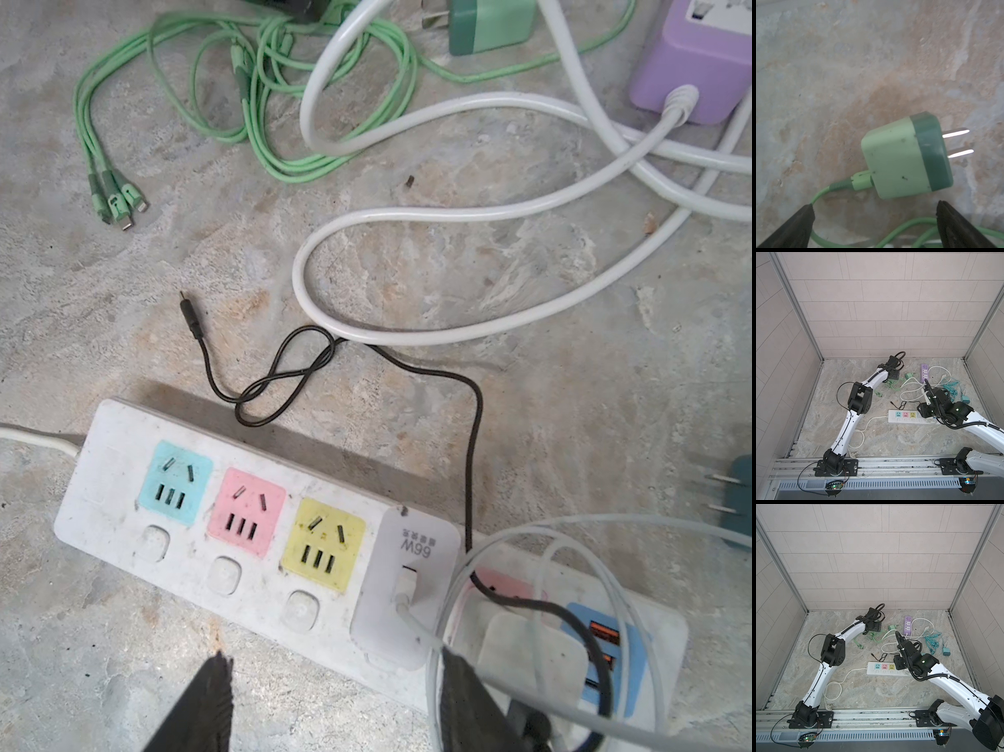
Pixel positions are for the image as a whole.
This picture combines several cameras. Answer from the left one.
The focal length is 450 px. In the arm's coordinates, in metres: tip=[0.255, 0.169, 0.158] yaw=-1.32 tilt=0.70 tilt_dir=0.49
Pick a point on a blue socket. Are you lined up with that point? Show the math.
Blue socket: pixel (175, 486)
Spot straight below the gripper: (364, 620)
Error right in the image: about -0.105 m
Error up in the image: about 0.051 m
Image right, in the arm's axes = (cos(yaw), sin(yaw)) = (cos(-1.32), sin(-1.32)) = (0.248, -0.969)
Image up, in the arm's axes = (-sin(yaw), cos(yaw)) = (0.969, 0.248)
Move = error right * image right + error up * image up = -0.105 * (0.248, -0.969) + 0.051 * (0.969, 0.248) = (0.023, 0.114) m
New position = tip + move = (0.255, 0.169) + (0.023, 0.114) = (0.278, 0.283) m
Distance to move = sqrt(0.023^2 + 0.114^2) = 0.116 m
Lined up (within 0.02 m)? 0.116 >= 0.02, so no
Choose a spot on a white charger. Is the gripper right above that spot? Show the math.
White charger: pixel (409, 572)
Spot straight below the gripper: (364, 620)
Error right in the image: about 0.015 m
Error up in the image: about 0.016 m
Image right, in the arm's axes = (cos(yaw), sin(yaw)) = (cos(-1.32), sin(-1.32)) = (0.248, -0.969)
Image up, in the arm's axes = (-sin(yaw), cos(yaw)) = (0.969, 0.248)
Move = error right * image right + error up * image up = 0.015 * (0.248, -0.969) + 0.016 * (0.969, 0.248) = (0.019, -0.011) m
New position = tip + move = (0.255, 0.169) + (0.019, -0.011) = (0.274, 0.158) m
Distance to move = sqrt(0.019^2 + (-0.011)^2) = 0.022 m
Lined up (within 0.02 m)? 0.022 >= 0.02, so no
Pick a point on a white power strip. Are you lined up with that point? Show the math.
White power strip: pixel (105, 496)
Spot straight below the gripper: (364, 620)
Error right in the image: about -0.145 m
Error up in the image: about 0.047 m
Image right, in the arm's axes = (cos(yaw), sin(yaw)) = (cos(-1.32), sin(-1.32)) = (0.248, -0.969)
Image up, in the arm's axes = (-sin(yaw), cos(yaw)) = (0.969, 0.248)
Move = error right * image right + error up * image up = -0.145 * (0.248, -0.969) + 0.047 * (0.969, 0.248) = (0.010, 0.152) m
New position = tip + move = (0.255, 0.169) + (0.010, 0.152) = (0.265, 0.321) m
Distance to move = sqrt(0.010^2 + 0.152^2) = 0.152 m
Lined up (within 0.02 m)? 0.152 >= 0.02, so no
